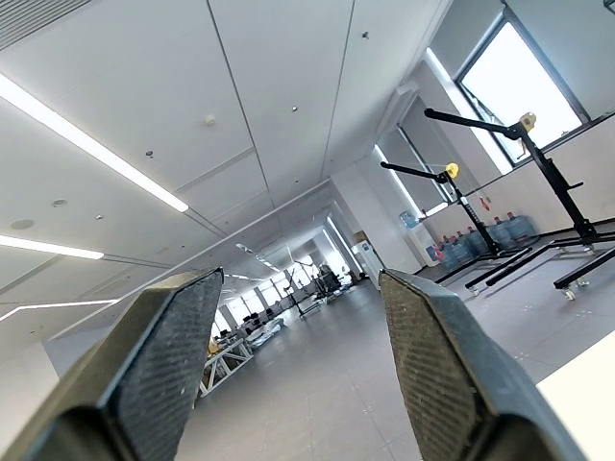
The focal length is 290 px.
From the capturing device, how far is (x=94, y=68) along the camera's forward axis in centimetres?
158.8

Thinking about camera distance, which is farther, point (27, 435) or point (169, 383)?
point (169, 383)

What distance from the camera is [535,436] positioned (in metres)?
0.04

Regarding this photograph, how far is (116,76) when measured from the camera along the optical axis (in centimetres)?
169.1

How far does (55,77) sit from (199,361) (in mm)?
2155

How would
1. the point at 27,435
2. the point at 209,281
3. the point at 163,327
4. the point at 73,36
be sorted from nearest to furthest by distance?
the point at 27,435
the point at 163,327
the point at 209,281
the point at 73,36

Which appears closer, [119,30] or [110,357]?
[110,357]

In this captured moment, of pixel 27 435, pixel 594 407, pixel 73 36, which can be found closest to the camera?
pixel 27 435

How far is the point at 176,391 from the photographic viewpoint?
0.230 ft

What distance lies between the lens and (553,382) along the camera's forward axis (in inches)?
17.80

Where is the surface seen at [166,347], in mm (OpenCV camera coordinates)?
(-32, 21, 66)

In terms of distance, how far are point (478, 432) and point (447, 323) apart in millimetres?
20

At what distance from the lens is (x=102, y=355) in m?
0.06

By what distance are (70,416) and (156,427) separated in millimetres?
21

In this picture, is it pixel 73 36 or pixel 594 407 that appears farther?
pixel 73 36

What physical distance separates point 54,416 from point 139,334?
0.02m

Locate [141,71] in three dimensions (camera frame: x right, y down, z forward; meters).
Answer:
(-0.984, -1.075, 1.740)

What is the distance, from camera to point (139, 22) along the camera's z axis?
1.50m

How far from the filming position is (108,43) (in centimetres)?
150.6

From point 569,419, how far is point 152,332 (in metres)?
0.53

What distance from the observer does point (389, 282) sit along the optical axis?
9.1 centimetres

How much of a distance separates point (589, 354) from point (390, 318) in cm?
57.8

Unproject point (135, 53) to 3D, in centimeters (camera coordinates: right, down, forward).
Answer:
(-95.4, -110.9, 162.6)
